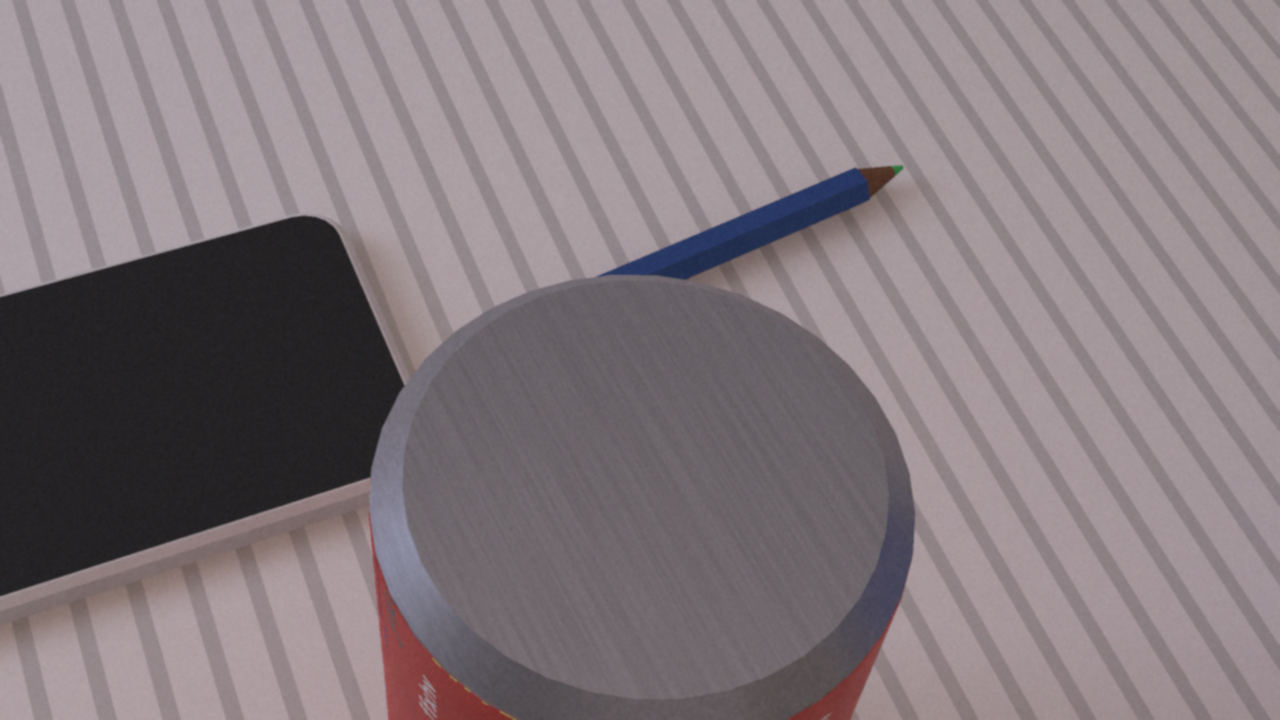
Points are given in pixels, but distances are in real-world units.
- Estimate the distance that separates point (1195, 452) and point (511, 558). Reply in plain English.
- Straight-line distance, point (1195, 452) to point (511, 558): 209 millimeters.
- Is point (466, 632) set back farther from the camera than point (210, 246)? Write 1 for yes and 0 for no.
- 0
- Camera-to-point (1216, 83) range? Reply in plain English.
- The distance from the camera to point (1216, 83) comes out to 431 millimeters.
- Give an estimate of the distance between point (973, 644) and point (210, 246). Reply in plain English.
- The estimated distance from point (210, 246) to point (973, 644) is 173 millimeters.
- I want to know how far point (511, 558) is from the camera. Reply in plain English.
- The distance from the camera to point (511, 558) is 205 millimeters.
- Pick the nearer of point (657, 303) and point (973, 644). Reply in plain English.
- Of point (973, 644) and point (657, 303), the one nearer the lens is point (657, 303).
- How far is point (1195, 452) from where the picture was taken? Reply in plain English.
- Relative to the camera, point (1195, 452) sits at a depth of 369 millimeters.
